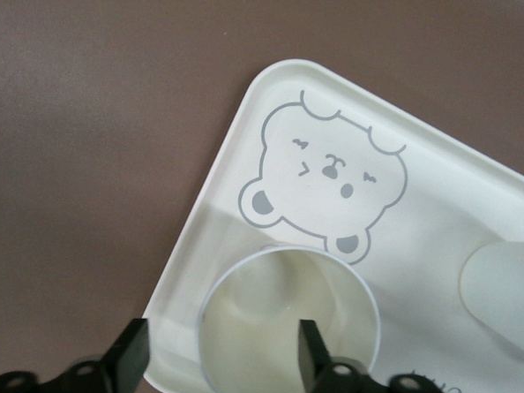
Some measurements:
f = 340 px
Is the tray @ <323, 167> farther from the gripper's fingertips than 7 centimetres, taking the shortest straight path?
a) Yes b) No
a) Yes
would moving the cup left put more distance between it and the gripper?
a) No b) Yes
a) No
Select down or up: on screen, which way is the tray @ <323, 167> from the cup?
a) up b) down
a) up
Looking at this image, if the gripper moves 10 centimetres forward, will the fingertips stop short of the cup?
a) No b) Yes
a) No
